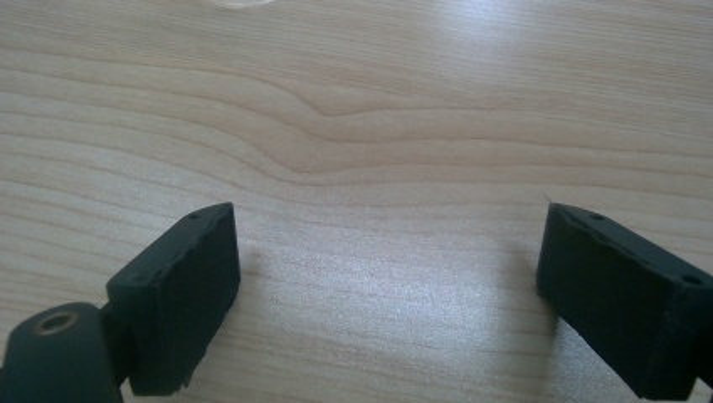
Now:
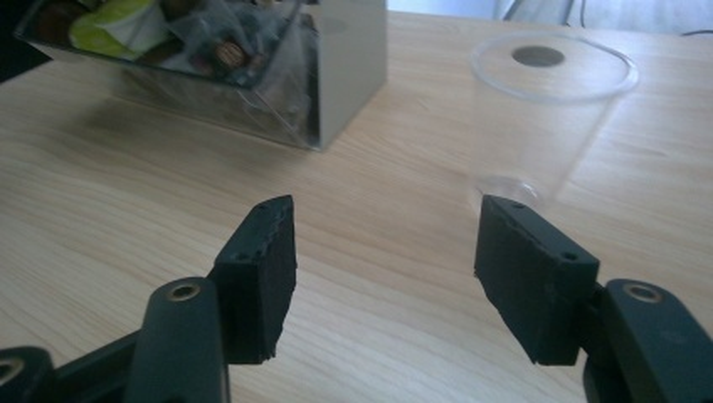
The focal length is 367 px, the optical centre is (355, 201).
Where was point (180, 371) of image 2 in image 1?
on the gripper
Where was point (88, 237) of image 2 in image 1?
out of view
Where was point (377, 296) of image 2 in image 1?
[33, 111]
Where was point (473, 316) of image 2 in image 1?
[170, 114]
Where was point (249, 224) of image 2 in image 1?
on the gripper
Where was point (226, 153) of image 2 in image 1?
out of view
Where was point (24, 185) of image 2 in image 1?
out of view
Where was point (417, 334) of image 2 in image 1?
[82, 149]
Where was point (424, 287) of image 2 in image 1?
[108, 91]
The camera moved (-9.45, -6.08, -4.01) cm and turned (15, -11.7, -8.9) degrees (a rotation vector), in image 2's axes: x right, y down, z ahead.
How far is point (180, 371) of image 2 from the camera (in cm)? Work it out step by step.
In image 1: it moves with the camera, so can't triangulate
Depth: about 4.9 cm
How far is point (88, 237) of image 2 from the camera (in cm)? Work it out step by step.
In image 1: out of view, so can't triangulate
Depth: about 24.2 cm
